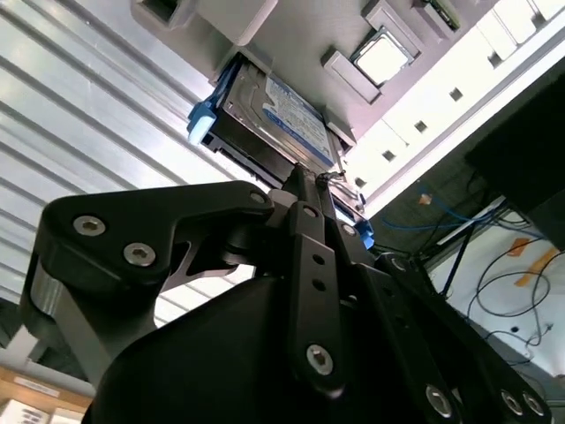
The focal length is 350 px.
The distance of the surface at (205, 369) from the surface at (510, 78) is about 0.358 m.
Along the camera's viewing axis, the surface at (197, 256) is 0.104 m out.
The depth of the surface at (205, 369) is 0.060 m.
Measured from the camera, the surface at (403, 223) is 1.385 m away.
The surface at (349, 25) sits 0.276 m from the camera.
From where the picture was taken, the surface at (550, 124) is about 1.031 m away.
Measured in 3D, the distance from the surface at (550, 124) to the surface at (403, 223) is 0.568 m.
